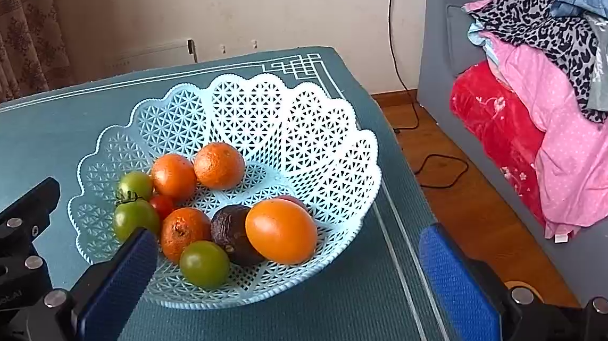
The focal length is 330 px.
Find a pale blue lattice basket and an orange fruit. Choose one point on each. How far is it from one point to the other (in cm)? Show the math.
Pale blue lattice basket: at (301, 145), depth ≈ 28.1 cm
Orange fruit: at (281, 231), depth ≈ 17.8 cm
Gap across the image ≈ 4.8 cm
Depth gap = 28.1 - 17.8 = 10.3 cm
Total distance = √(gap across the image² + depth gap²) = √(4.8² + 10.3²) = 11.4 cm
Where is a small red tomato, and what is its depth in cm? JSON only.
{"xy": [163, 205], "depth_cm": 22.2}
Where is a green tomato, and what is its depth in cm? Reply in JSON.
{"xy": [204, 265], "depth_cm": 17.0}
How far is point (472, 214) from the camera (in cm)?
109.3
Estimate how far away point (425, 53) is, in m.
1.538
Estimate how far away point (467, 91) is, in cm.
123.9
